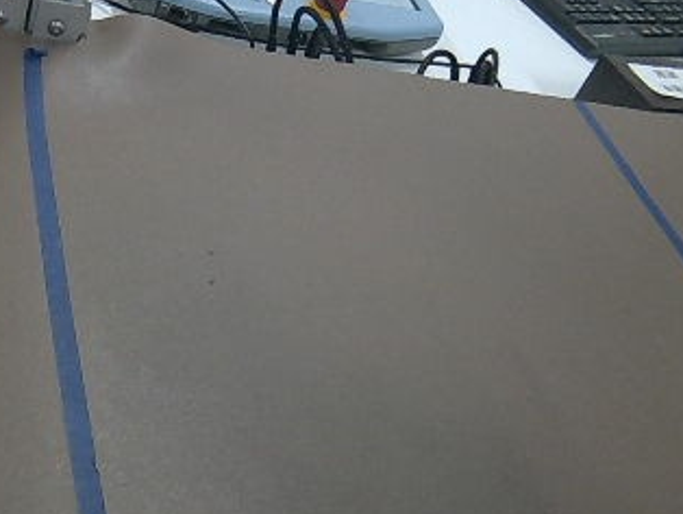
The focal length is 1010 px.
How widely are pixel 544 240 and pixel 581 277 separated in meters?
0.031

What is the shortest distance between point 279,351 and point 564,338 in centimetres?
16.7

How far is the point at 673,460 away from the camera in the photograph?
0.504 metres

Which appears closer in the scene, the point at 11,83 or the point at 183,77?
the point at 11,83

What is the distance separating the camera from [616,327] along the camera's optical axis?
566 mm

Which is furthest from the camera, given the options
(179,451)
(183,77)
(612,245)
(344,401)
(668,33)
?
(668,33)

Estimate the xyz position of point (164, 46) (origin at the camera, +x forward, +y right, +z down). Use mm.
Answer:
(606, -107, -127)

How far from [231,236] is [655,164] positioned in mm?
355

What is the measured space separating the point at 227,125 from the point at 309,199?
0.224 ft

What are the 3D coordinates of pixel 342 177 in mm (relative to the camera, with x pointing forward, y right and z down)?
(576, 0, -45)

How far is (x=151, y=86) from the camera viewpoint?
1.872ft

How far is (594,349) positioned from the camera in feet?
1.792

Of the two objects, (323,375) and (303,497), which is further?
(323,375)

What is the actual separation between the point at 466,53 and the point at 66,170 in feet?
1.949

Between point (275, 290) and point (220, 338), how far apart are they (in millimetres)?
47

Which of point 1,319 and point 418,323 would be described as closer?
point 1,319

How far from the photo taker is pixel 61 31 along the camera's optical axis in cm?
56.1

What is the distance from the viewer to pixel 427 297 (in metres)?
0.525

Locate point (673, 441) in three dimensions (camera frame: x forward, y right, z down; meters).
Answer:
(0.515, 0.161, 0.090)

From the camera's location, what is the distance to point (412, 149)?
62.5 cm

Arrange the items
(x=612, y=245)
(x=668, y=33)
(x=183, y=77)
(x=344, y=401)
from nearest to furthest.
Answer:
1. (x=344, y=401)
2. (x=183, y=77)
3. (x=612, y=245)
4. (x=668, y=33)

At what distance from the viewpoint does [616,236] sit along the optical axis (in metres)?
0.637

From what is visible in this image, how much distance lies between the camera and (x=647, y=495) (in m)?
0.479
